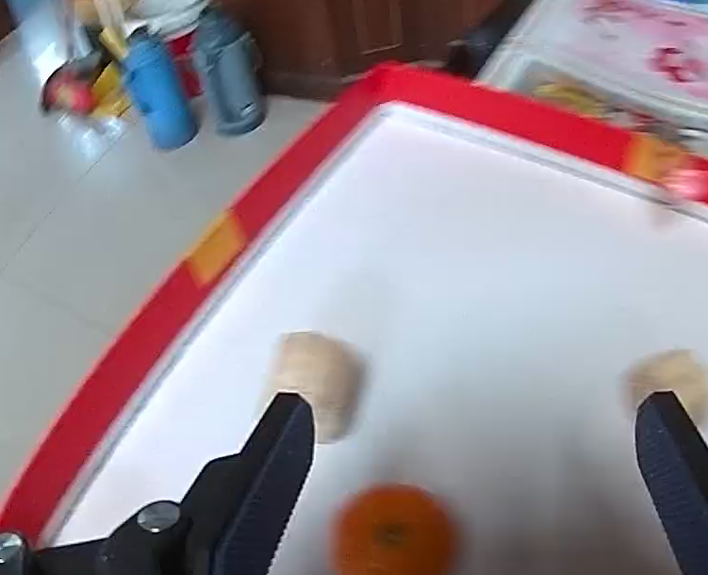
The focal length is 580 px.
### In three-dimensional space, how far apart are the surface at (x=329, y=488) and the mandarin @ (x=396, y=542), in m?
0.041 metres

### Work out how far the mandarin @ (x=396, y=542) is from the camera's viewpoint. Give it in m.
0.133 metres

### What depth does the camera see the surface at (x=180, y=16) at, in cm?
146.8 centimetres

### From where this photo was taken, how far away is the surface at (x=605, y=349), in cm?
18.6 centimetres

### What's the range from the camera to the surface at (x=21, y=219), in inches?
61.4 inches

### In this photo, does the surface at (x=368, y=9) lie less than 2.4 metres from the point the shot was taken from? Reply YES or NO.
YES

